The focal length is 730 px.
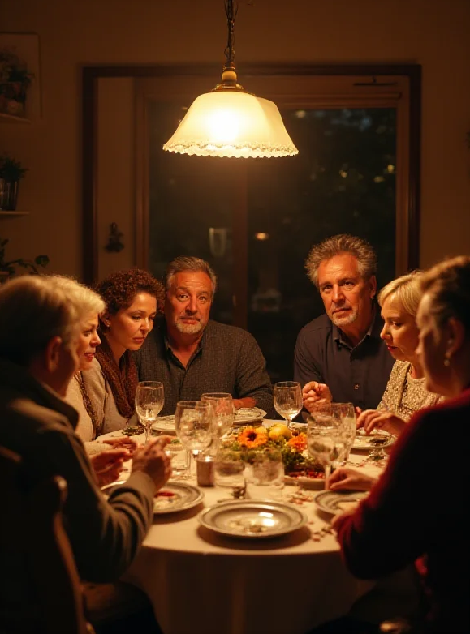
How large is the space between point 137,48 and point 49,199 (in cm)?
107

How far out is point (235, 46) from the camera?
172 inches

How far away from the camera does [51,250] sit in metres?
4.52

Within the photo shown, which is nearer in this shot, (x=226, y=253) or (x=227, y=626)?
(x=227, y=626)

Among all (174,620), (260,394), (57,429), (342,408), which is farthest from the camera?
(260,394)

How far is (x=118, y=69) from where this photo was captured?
444 centimetres

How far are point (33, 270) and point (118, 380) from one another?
69.7 inches

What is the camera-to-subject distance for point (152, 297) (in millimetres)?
3245

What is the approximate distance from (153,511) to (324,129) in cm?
358

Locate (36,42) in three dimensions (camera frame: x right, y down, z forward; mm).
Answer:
(-1202, -1667, 4424)

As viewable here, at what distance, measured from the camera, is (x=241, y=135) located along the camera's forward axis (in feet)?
7.64

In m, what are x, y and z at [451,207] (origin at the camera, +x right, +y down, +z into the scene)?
(1.32, -0.67, 4.43)

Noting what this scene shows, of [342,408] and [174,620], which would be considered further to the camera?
[342,408]

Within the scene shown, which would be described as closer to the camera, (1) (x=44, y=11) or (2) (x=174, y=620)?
(2) (x=174, y=620)

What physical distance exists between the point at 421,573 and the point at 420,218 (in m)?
3.21

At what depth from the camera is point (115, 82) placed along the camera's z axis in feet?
14.6

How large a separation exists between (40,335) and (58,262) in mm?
3053

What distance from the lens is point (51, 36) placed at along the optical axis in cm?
444

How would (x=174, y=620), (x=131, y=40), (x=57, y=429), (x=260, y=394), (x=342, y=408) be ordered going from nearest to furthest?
1. (x=57, y=429)
2. (x=174, y=620)
3. (x=342, y=408)
4. (x=260, y=394)
5. (x=131, y=40)

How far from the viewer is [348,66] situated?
4.41m

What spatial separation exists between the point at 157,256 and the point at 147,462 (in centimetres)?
304

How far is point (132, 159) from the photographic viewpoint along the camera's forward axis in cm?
450

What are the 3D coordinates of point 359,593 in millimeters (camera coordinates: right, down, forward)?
(294, 654, 1720)
